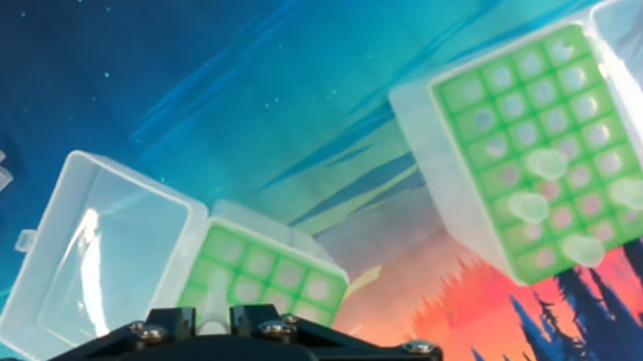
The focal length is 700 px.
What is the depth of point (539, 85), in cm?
38.3
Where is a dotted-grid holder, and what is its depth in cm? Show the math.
Pixel: (526, 106)
Endpoints: (504, 53), (595, 264)
Size in pixels = sqrt((595 - 504)**2 + (264 - 53)**2) = 230 px
True size ~ 12.1 cm
Depth = focal length * true size / size in pixels = 700 * 12.1 / 230 = 36.8 cm
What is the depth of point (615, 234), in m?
0.39
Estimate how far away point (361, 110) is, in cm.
51.7
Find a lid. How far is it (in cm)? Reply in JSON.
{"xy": [118, 237], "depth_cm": 52.2}
